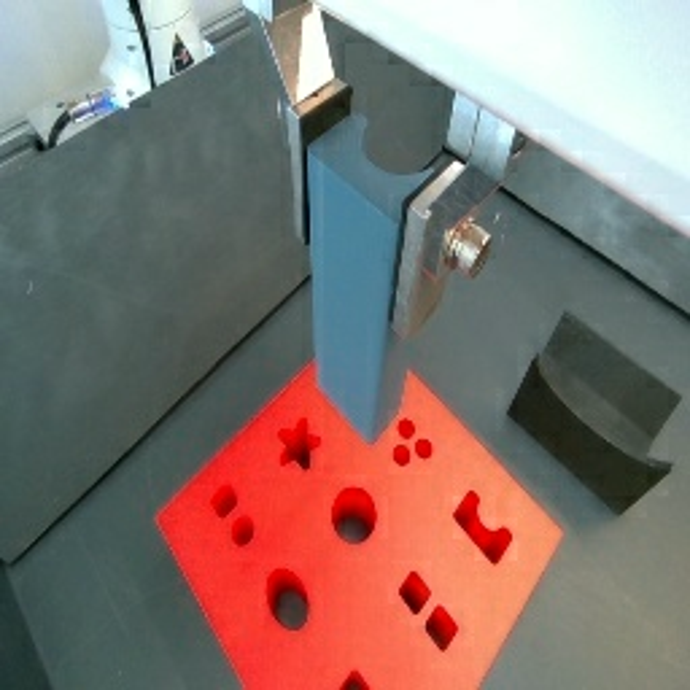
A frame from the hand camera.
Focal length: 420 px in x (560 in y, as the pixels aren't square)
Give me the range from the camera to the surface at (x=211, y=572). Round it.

approx. 31 cm

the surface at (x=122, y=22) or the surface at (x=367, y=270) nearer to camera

the surface at (x=367, y=270)

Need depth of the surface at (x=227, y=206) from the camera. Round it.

approx. 45 cm

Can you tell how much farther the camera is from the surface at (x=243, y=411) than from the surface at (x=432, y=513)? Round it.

approx. 10 cm

